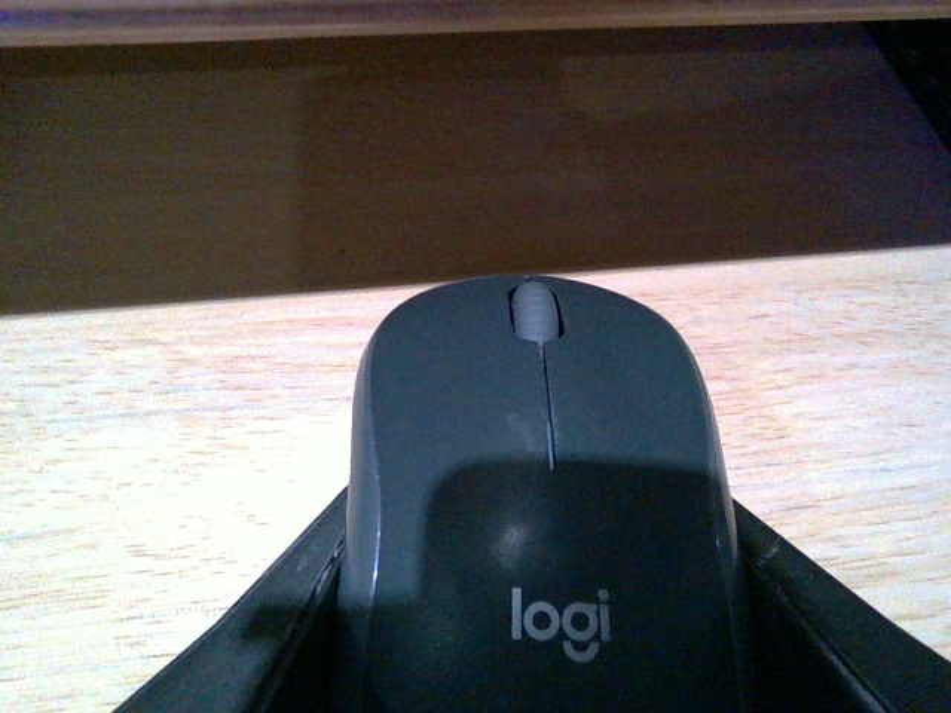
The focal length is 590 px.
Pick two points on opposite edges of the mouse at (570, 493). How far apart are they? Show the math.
Actual span ~ 5.2 cm
Opposite edges: (348, 493), (728, 493)
Apparent span = 728 - 348 = 380 px
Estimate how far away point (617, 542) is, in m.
0.073
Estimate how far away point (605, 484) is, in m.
0.077
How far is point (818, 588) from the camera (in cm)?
7.3
